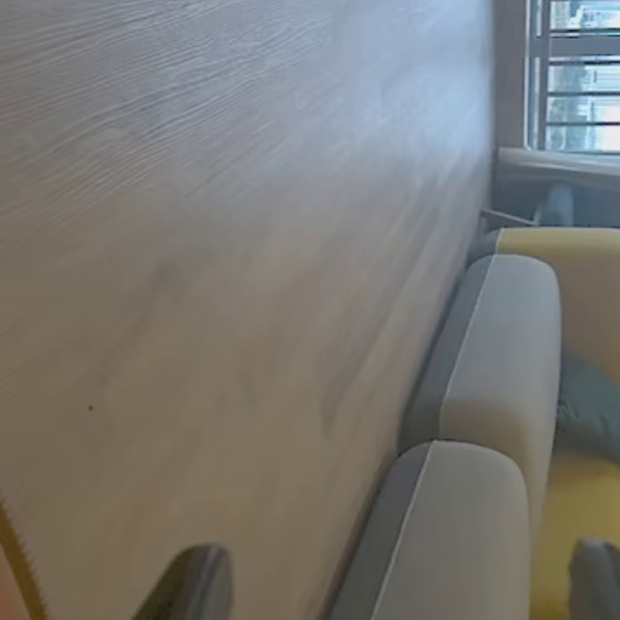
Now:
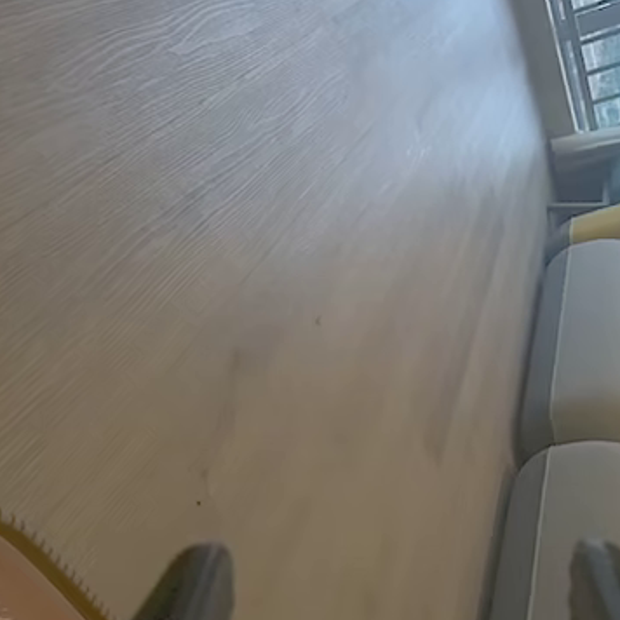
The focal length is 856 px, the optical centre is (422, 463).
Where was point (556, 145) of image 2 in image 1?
[503, 154]
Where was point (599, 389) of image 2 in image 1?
[494, 397]
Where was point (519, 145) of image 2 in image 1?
[470, 143]
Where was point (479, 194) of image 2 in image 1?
[423, 178]
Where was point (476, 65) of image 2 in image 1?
[449, 53]
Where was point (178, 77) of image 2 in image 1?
out of view
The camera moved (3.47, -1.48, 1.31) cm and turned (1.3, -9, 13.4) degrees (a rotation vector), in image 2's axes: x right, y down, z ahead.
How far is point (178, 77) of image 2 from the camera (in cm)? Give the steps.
Same point in image 1: out of view, so can't triangulate
Depth by eye: about 97.3 cm
